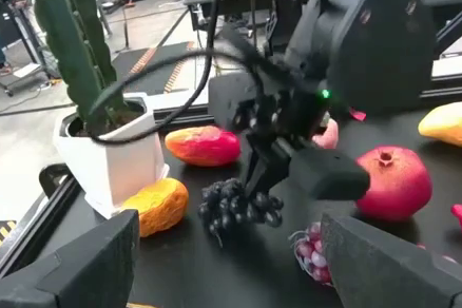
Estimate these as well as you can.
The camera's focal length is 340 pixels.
### how far sideways is the red pomegranate-like fruit @ 398,196 from the tool tip
Round it.
Right: 19 centimeters

### Give me the depth of the red pomegranate-like fruit @ 398,196. Round it.
About 34 centimeters

### How far forward of the tool tip is the mango @ 203,146, along the tool axis? Round it.
About 39 centimeters

